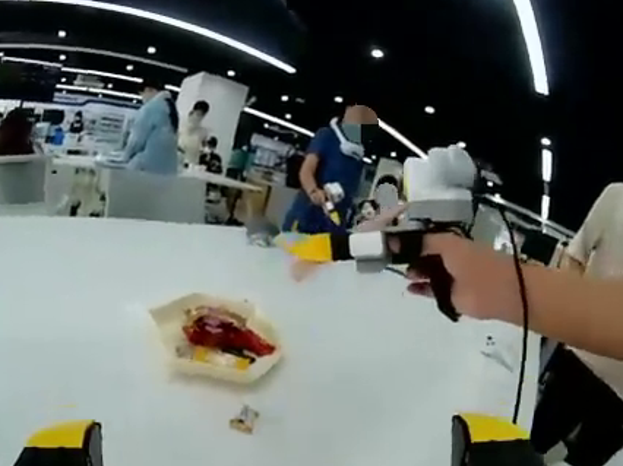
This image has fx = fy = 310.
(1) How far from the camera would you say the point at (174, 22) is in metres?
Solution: It's about 3.00 m away.
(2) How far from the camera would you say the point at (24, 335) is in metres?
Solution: It's about 0.27 m away.
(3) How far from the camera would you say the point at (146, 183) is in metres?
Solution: It's about 1.04 m away.
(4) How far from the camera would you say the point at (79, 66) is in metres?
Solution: It's about 4.37 m away.
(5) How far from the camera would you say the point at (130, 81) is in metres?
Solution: It's about 5.17 m away.
